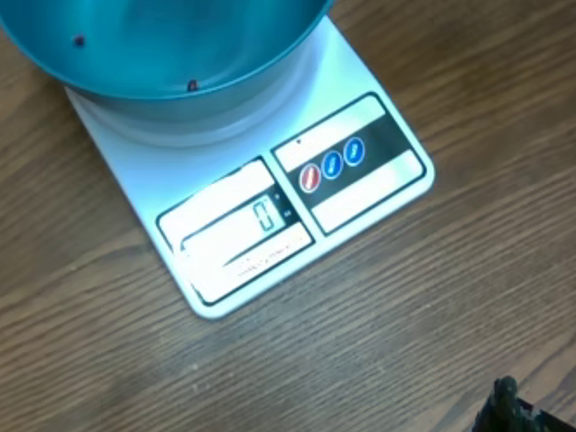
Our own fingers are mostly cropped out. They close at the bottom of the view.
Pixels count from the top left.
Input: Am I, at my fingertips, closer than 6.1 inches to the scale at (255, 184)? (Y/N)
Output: N
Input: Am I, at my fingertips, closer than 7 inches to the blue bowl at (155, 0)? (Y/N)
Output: N
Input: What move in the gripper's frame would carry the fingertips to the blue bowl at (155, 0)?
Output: left 1.3 inches, up 1.7 inches, forward 10.5 inches
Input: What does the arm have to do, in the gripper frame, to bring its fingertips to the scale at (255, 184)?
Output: right 0.9 inches, down 1.8 inches, forward 8.4 inches
